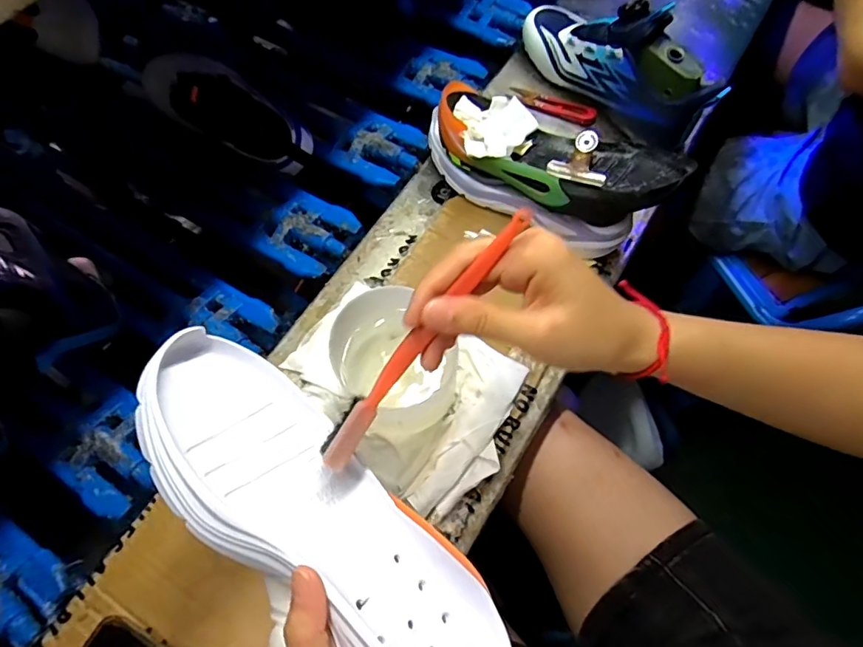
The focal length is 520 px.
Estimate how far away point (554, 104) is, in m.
0.589
